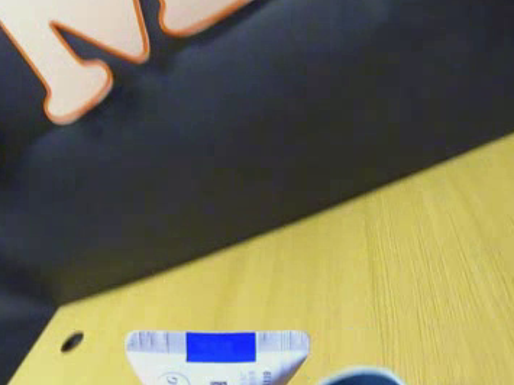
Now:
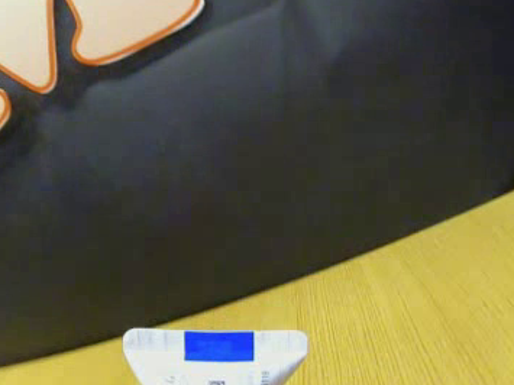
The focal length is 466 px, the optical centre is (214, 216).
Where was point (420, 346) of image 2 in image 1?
[460, 254]
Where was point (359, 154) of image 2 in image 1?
[411, 95]
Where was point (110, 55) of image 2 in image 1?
[194, 26]
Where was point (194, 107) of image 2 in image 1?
[272, 65]
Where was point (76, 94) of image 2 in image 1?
[167, 61]
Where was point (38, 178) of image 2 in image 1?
[145, 131]
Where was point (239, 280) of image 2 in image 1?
[314, 198]
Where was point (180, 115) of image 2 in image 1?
[260, 71]
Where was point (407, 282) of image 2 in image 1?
[453, 203]
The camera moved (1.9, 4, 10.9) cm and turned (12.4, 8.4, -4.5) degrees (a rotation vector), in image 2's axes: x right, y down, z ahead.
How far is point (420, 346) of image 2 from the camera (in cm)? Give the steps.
Match in image 1: (460, 254)
Lens distortion: too large to triangulate
Depth by eye: about 29.9 cm
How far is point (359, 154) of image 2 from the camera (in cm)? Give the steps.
Match in image 1: (411, 95)
Lens distortion: too large to triangulate
Depth by eye: about 45.9 cm
